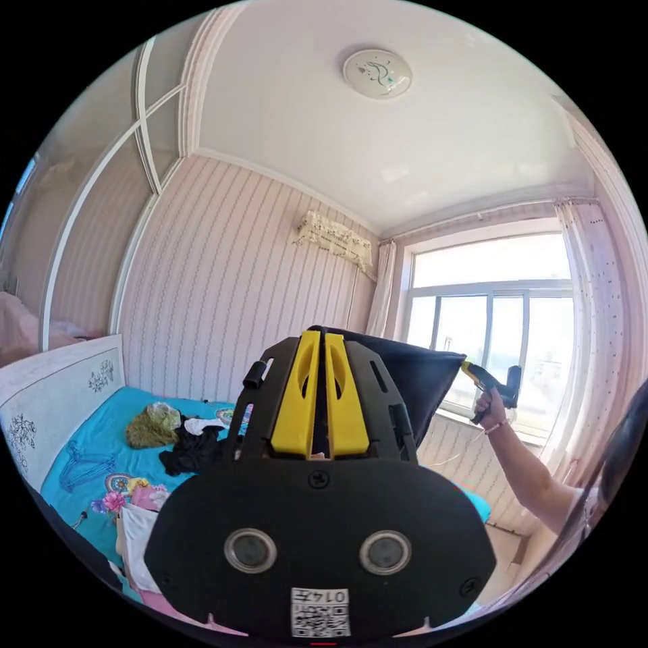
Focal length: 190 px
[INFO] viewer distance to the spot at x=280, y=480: 0.04 m
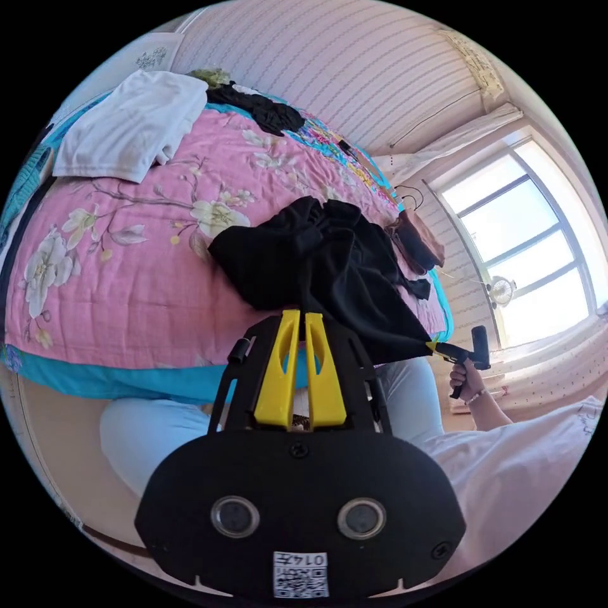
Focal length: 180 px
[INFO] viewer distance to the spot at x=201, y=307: 0.21 m
